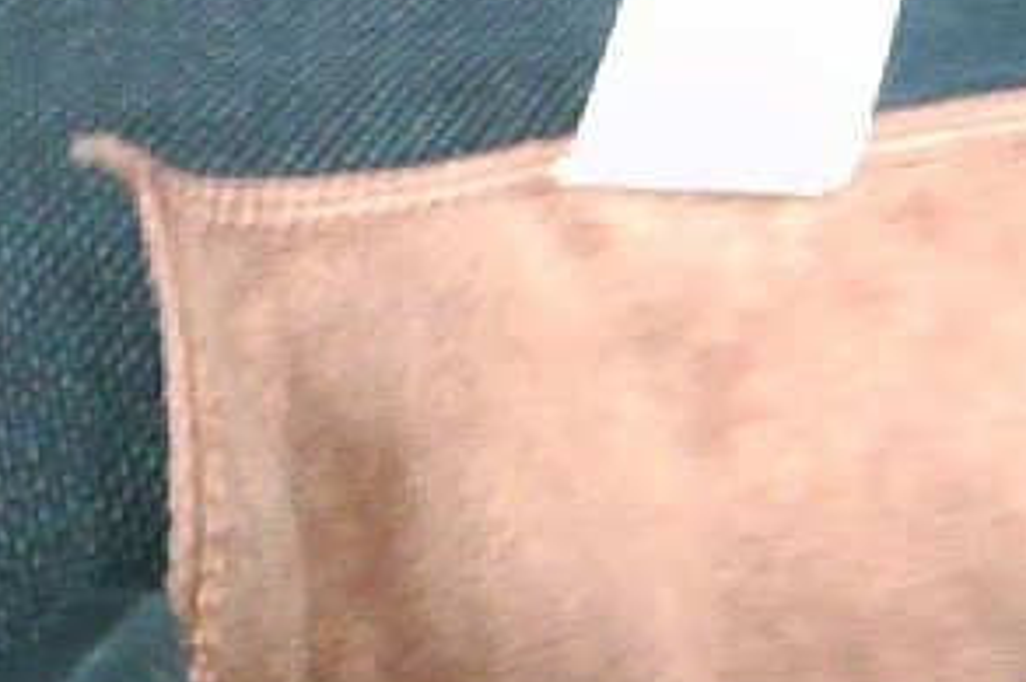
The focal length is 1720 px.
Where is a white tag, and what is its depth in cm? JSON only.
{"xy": [737, 50], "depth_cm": 20.2}
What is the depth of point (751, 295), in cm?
18.6
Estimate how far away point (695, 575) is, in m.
0.168
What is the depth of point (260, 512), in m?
0.166
